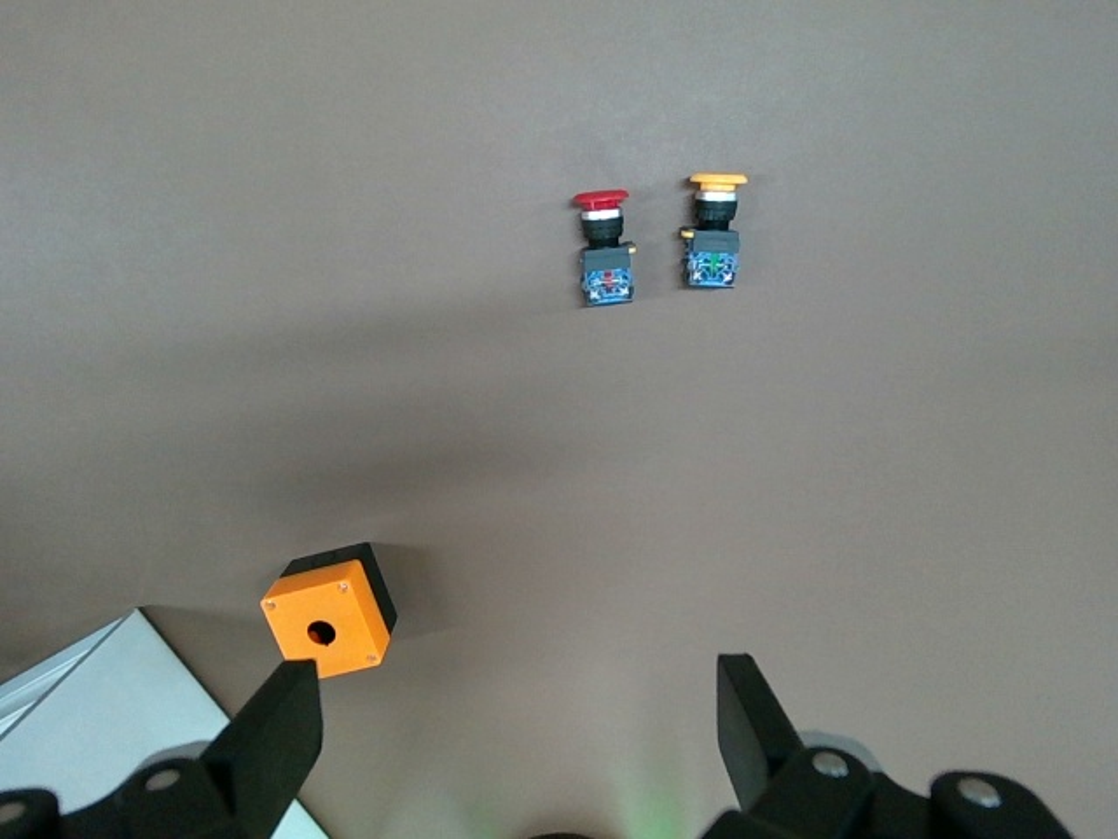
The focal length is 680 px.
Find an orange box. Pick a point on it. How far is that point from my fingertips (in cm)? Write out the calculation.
Where the fingertips would meet: pixel (518, 668), depth ≈ 16.4 cm
Orange box: pixel (327, 610), depth ≈ 50.9 cm
Forward = object depth - fingertip depth = 50.9 - 16.4 = 34.5 cm
Right of the fingertips ≈ -16.7 cm
Down from the fingertips ≈ 8.3 cm
Distance = √(forward² + right² + down²) = √(34.5² + (-16.7)² + 8.3²) = 39.2 cm
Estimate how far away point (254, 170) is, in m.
0.48
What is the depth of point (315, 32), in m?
0.45
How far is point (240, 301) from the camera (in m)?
0.50
